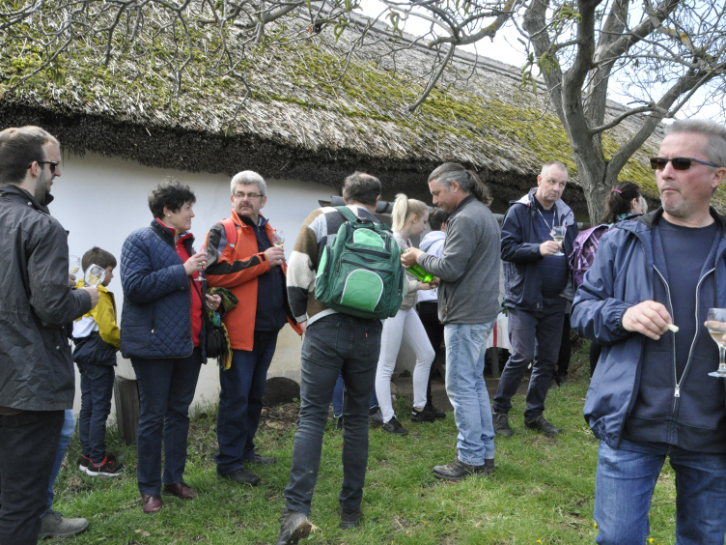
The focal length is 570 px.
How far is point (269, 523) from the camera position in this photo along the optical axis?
3.15 m

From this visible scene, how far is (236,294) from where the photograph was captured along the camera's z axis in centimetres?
364

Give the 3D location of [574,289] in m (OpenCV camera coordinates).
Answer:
(1.60, 0.13, 4.35)

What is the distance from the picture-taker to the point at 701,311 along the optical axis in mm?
1866

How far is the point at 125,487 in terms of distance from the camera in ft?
11.6

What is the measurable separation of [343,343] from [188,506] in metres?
1.39

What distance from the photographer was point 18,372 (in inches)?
84.2

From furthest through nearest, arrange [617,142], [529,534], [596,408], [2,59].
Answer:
[617,142]
[2,59]
[529,534]
[596,408]

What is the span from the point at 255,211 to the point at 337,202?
0.64 meters

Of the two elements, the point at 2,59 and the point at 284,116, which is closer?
the point at 2,59

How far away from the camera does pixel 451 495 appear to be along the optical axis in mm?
3412

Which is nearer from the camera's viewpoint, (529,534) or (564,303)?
(529,534)

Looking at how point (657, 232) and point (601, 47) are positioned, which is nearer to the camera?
point (657, 232)

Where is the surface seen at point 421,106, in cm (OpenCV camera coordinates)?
(77, -217, 754)

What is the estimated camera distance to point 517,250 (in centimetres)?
437

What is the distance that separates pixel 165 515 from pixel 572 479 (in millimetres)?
2460

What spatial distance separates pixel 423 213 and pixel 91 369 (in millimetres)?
2619

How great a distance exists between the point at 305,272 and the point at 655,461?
181cm

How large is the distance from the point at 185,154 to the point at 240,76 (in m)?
1.40

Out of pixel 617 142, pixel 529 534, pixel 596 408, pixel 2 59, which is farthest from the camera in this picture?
pixel 617 142

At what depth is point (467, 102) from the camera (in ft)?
28.0

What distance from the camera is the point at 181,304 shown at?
3.31 m

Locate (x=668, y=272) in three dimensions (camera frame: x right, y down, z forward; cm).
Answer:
(103, 0, 195)
